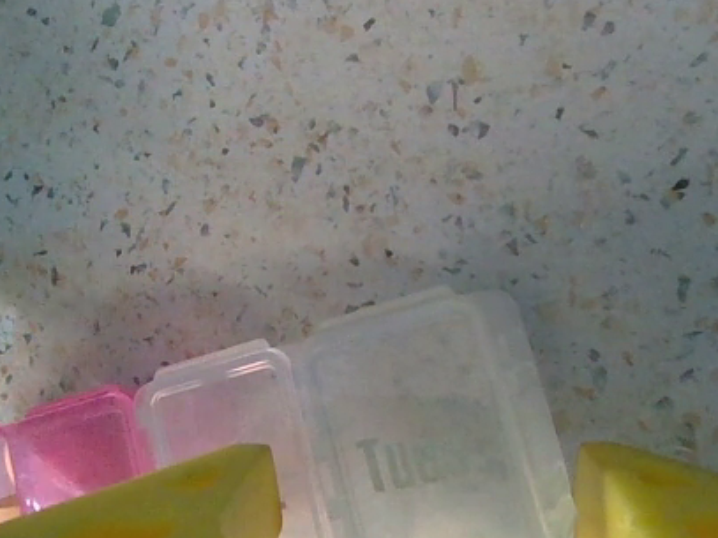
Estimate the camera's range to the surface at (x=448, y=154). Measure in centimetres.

Approximately 10.9 centimetres.

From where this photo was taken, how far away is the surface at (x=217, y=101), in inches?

Approximately 5.1 inches.

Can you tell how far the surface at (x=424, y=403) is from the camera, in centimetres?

Approximately 8.8 centimetres.

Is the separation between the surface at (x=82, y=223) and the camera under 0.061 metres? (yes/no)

No.

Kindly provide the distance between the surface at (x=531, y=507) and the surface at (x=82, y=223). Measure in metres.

Approximately 0.105 metres.

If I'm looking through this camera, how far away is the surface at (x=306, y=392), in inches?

Approximately 3.7 inches.

